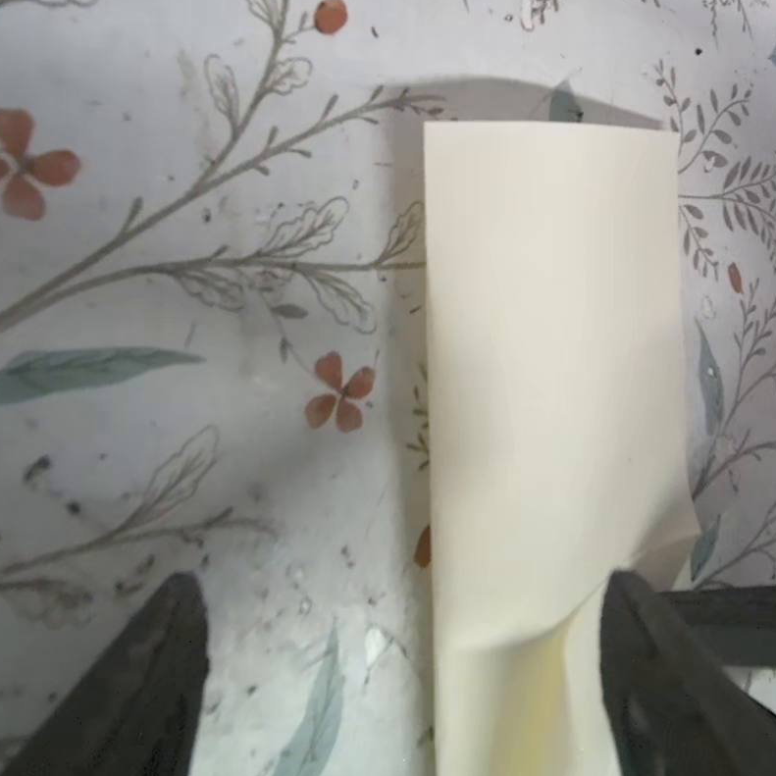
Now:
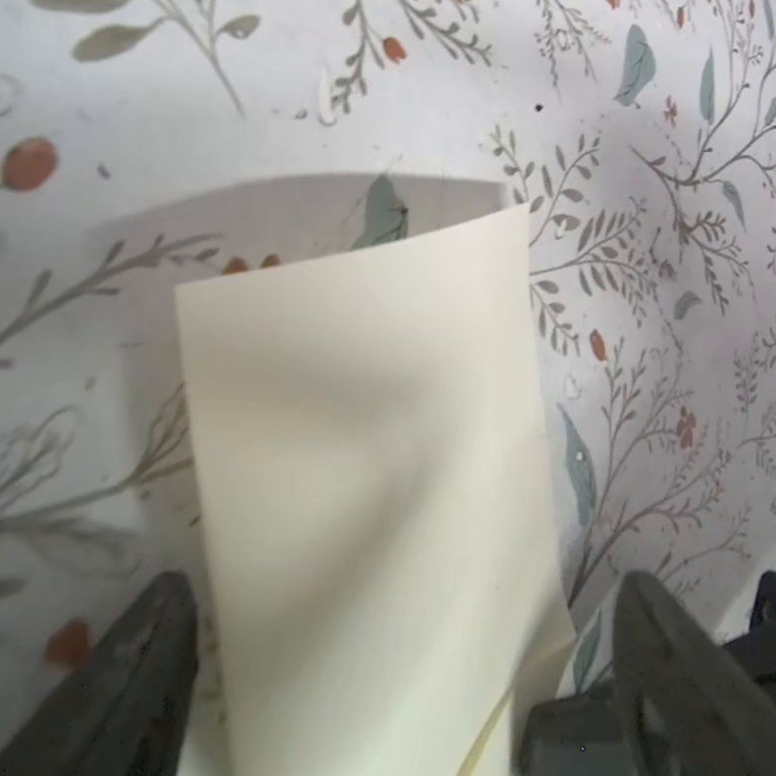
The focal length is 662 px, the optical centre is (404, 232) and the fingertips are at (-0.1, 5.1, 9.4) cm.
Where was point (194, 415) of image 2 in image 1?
[426, 228]
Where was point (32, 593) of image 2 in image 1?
[310, 322]
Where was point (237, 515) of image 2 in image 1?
[449, 306]
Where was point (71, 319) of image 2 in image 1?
[347, 134]
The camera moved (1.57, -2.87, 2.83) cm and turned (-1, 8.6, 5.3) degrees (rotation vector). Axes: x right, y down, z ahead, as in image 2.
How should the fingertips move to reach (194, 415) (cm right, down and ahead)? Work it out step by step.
Match in image 1: (426, 228)
Lens distortion: small
With the camera's turn undone = (426, 228) rotated by (1, -8.6, -5.3) degrees = (325, 219)
Parallax in y = 219 − 415 = -196 px
Pixels from centre = 219 − 232 = -13 px
Depth = (focal length × move down − pixels from centre × move ahead) ÷ parallax = (662 × (-2.87) − (-13) × 2.83) ÷ (-196) = (-1899.94 − (-36.79)) ÷ (-196) = -1863.15 ÷ (-196) = 9.5 cm
Right of the camera = (x − centre x) × depth ÷ focal length = (194 − 404) × 9.5 ÷ 662 = -3.0 cm
Down from the camera = (y − centre y) × depth ÷ focal length = (415 − 232) × 9.5 ÷ 662 = 2.6 cm
From the fingertips = (right, down, depth) − fingertips = (-3.0, 2.6, 9.5) − (-0.1, 5.1, 9.4) = (-2.9, -2.5, 0.1) cm
Is that point where the fingertips would close? no
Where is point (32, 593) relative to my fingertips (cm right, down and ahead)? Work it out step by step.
Match in image 1: (310, 322)
Lens distortion: small
With the camera's turn undone = (310, 322) rotated by (1, -8.6, -5.3) degrees = (215, 326)
Parallax in y = 326 − 593 = -267 px
Pixels from centre = 326 − 232 = 94 px
Depth = (focal length × move down − pixels from centre × move ahead) ÷ parallax = (662 × (-2.87) − 94 × 2.83) ÷ (-267) = (-1899.94 − 266.02) ÷ (-267) = -2165.96 ÷ (-267) = 8.1 cm
Right of the camera ≈ -4.5 cm
Down from the camera ≈ 4.2 cm
From the fingertips = (right, down, depth) − fingertips = (-4.5, 4.2, 8.1) − (-0.1, 5.1, 9.4) = (-4.4, -0.9, -1.3) cm
Is that point where the fingertips would close? maybe
